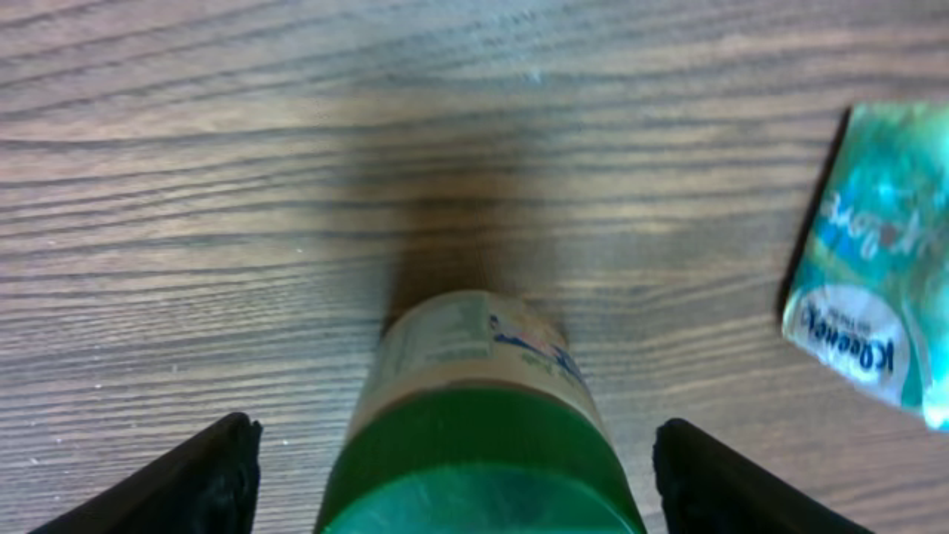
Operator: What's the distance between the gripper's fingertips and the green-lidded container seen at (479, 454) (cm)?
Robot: 1.5cm
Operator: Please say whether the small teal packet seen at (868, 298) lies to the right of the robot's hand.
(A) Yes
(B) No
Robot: A
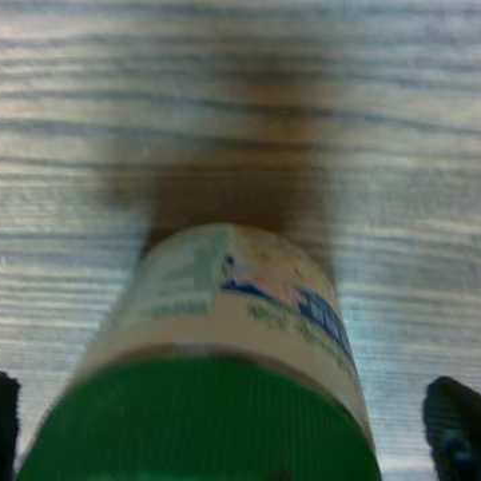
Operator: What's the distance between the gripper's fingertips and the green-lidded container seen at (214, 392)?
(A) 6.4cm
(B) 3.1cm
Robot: B
